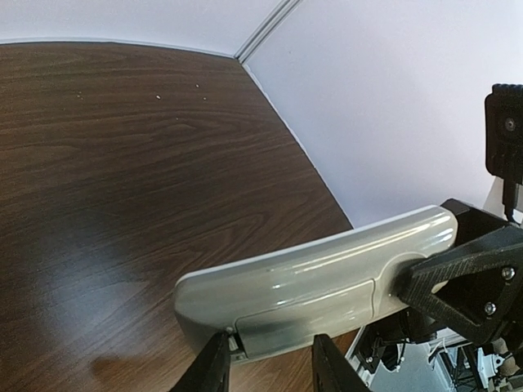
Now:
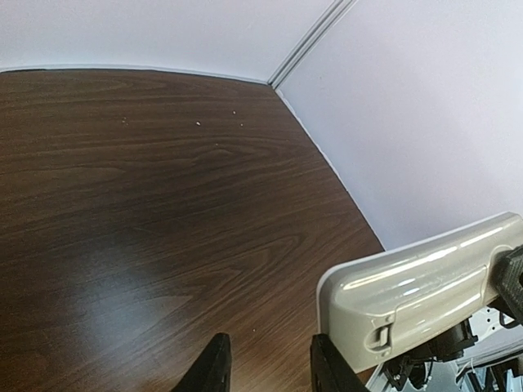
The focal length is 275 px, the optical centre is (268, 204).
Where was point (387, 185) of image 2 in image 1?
[357, 163]
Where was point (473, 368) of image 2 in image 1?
[445, 348]
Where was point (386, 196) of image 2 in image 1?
[356, 173]
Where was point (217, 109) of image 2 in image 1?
[179, 83]
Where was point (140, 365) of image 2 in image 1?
[97, 359]
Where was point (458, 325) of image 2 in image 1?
hidden
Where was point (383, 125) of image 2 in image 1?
[354, 101]
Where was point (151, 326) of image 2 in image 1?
[107, 316]
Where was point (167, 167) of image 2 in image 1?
[123, 144]
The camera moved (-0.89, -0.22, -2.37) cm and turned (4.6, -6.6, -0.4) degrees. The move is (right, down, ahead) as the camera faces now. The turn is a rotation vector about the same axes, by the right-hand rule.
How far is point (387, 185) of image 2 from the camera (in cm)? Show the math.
Same point in image 1: (357, 163)
Lens distortion: too large to triangulate
Depth by eye: about 64.2 cm
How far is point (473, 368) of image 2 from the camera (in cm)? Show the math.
Same point in image 1: (445, 348)
Lens distortion: too large to triangulate
Depth by eye: about 52.2 cm
